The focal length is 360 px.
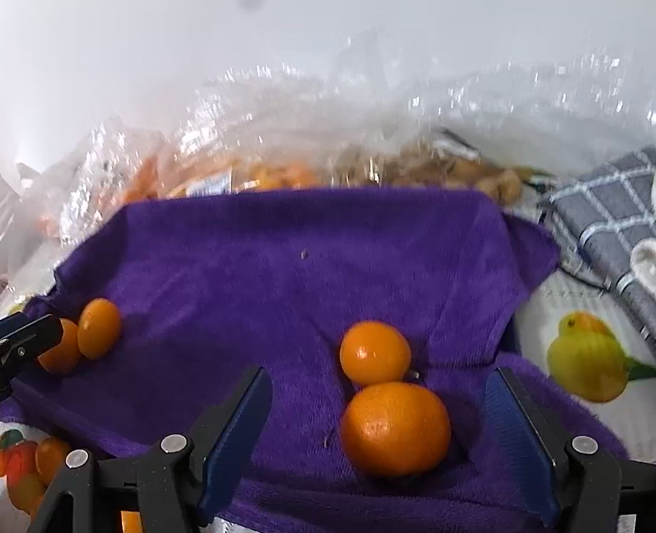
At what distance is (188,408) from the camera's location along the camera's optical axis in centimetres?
17.2

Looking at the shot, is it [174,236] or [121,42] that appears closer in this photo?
[174,236]

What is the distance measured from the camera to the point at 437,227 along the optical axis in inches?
9.11

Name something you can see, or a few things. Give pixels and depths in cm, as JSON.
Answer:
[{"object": "grey checked cloth", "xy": [638, 297], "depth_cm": 14.1}, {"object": "large fruit", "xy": [396, 427], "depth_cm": 11.4}, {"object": "small fruit", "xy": [375, 352], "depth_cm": 15.3}, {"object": "tablecloth", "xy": [594, 325], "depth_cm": 16.9}]

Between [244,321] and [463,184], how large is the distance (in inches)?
7.67

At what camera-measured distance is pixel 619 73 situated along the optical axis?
0.184 meters

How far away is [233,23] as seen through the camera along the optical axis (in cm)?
31.7

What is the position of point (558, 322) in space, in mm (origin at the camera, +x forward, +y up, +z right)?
(176, -32, 132)

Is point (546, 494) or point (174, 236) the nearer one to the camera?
point (546, 494)

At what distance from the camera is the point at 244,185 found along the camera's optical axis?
0.312 m

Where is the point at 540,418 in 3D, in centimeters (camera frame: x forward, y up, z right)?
(7.2, -3.8, 5.1)

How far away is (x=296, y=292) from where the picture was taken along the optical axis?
0.741 ft

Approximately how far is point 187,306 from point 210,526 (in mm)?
145

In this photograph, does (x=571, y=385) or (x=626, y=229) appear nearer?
(x=571, y=385)

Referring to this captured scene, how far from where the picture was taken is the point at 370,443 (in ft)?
0.378

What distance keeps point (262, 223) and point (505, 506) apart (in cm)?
24.4

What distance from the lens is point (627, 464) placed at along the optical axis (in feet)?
0.176

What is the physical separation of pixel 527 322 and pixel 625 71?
22.9 centimetres
